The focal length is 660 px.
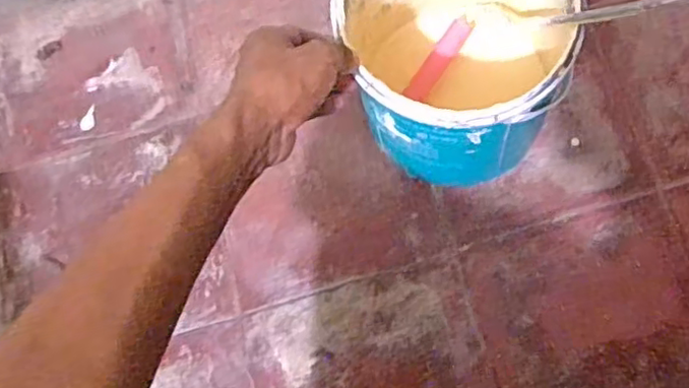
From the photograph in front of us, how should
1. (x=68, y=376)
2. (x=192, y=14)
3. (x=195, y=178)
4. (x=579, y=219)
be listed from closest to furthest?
(x=68, y=376), (x=195, y=178), (x=579, y=219), (x=192, y=14)

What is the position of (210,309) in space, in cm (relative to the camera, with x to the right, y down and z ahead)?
(-11.7, 10.4, 63.6)

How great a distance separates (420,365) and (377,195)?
160 mm

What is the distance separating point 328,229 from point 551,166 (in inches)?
8.69

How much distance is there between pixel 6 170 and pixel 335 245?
341mm

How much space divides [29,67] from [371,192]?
15.16 inches

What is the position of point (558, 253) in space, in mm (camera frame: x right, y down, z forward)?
(199, 56, 598)

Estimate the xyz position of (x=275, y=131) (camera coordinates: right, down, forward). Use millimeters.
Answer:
(-37, -36, 384)

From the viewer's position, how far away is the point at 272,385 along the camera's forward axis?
0.612 meters

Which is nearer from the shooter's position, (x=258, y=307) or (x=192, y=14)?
(x=258, y=307)

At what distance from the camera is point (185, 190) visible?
0.329 meters

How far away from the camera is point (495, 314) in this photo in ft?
1.950

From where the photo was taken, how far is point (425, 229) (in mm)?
619

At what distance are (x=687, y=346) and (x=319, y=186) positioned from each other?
36.8 cm

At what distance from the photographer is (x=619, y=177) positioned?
0.610m

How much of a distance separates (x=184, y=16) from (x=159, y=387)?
0.371m

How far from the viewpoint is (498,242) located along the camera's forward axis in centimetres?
60.8

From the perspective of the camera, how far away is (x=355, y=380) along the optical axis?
600 mm

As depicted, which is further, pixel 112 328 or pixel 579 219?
pixel 579 219

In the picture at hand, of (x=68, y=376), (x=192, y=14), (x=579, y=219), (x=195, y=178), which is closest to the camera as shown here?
(x=68, y=376)

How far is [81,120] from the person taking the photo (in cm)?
71.0

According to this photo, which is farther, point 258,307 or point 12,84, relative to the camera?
point 12,84

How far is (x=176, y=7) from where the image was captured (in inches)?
28.81
